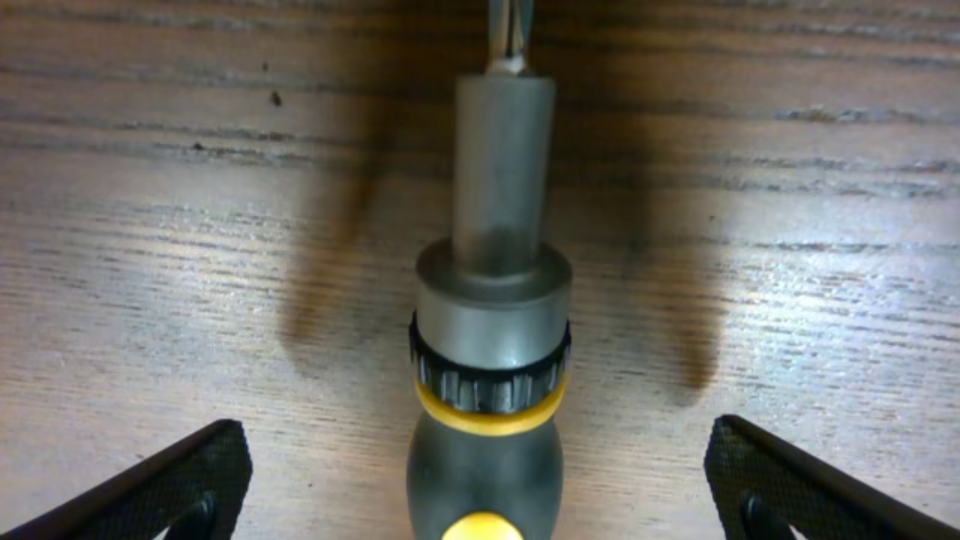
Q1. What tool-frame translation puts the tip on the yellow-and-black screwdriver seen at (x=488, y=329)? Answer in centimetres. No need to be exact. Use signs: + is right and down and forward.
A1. 0, -4, -2

